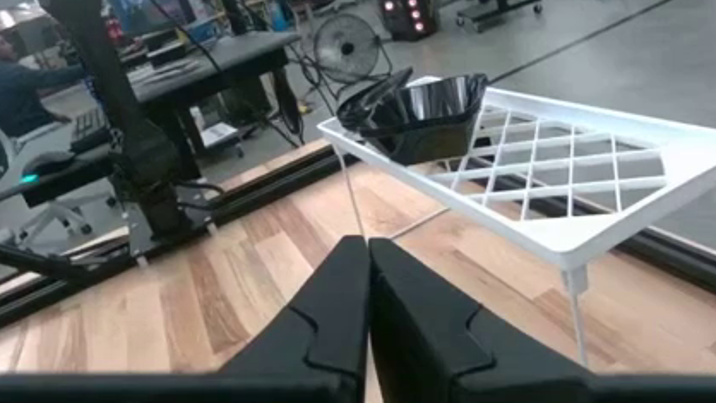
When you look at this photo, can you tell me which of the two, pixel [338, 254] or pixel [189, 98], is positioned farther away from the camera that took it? Pixel [189, 98].
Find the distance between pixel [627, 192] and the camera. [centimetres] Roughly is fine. Depth: 31 centimetres.
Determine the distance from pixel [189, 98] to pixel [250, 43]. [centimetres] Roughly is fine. It's about 24 centimetres.
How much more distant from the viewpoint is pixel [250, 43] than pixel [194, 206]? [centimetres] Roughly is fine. Something like 56 centimetres.
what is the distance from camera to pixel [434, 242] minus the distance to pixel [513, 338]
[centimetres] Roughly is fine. By about 53 centimetres.
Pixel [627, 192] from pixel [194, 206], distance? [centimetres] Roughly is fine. roughly 61 centimetres
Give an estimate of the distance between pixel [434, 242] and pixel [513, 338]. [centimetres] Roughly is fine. roughly 54 centimetres
